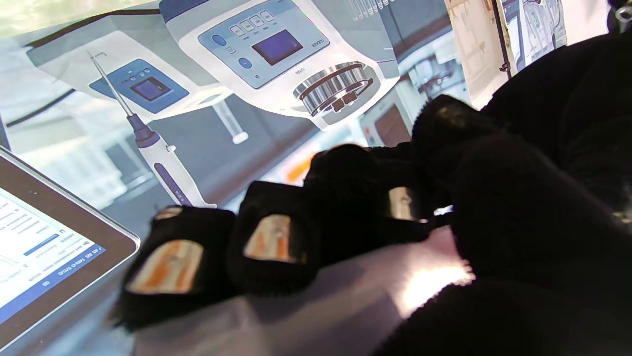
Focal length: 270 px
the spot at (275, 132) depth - 67 cm
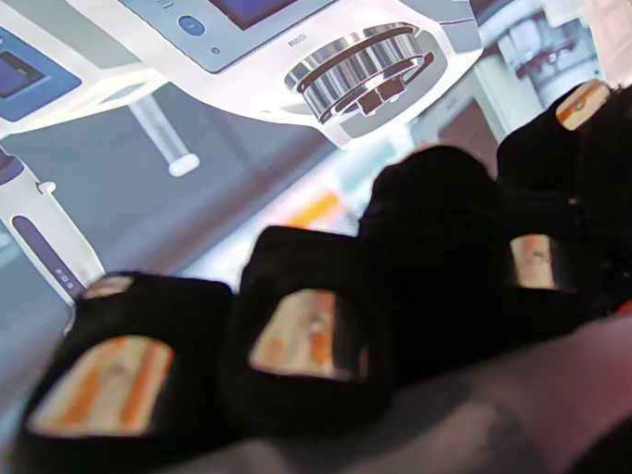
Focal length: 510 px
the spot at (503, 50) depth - 109 cm
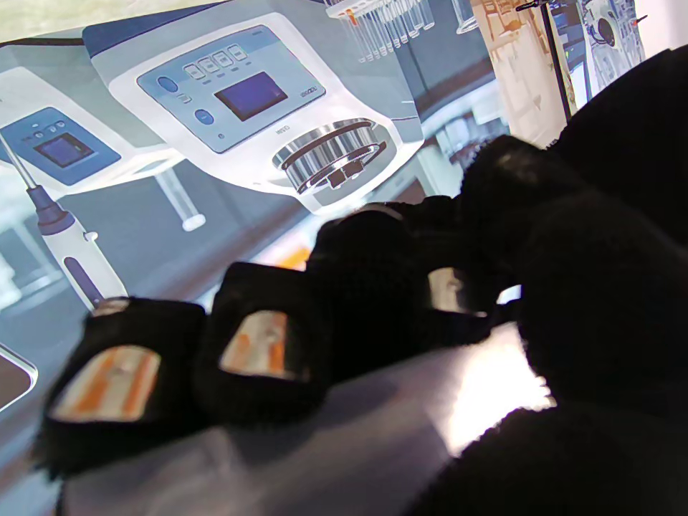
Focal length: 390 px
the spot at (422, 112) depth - 113 cm
